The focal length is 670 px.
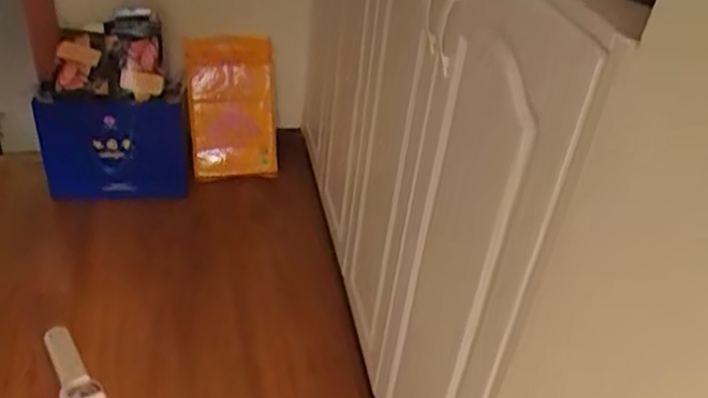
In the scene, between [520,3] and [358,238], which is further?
[358,238]

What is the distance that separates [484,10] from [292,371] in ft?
2.840

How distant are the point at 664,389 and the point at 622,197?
280 millimetres

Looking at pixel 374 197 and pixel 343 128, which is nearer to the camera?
pixel 374 197

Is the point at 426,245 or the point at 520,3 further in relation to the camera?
the point at 426,245

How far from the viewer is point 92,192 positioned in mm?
1772

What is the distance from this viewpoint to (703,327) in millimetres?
794

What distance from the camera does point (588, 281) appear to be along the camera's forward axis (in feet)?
2.903

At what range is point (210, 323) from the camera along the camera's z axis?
1.537 metres

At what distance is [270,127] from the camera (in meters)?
1.828

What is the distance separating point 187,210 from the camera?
1.777 meters

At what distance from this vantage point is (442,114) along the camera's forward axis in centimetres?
95.8

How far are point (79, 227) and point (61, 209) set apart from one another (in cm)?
7.7

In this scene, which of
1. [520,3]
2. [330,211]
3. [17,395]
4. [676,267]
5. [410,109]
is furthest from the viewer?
[330,211]

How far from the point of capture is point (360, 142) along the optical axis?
1.398 m

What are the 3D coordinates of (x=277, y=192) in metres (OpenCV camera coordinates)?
(-0.202, -0.017, 1.769)

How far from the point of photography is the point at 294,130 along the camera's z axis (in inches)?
74.49

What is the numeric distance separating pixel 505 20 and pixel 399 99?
1.124ft

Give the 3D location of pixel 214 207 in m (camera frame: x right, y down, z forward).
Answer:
(-0.370, 0.023, 1.776)

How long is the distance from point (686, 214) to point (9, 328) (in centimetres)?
133.5

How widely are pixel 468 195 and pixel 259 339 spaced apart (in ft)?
2.212

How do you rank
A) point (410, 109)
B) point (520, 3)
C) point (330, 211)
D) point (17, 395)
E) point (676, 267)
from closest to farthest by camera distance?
point (520, 3)
point (676, 267)
point (410, 109)
point (17, 395)
point (330, 211)

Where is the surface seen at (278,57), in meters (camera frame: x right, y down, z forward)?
(-0.199, -0.372, 1.766)
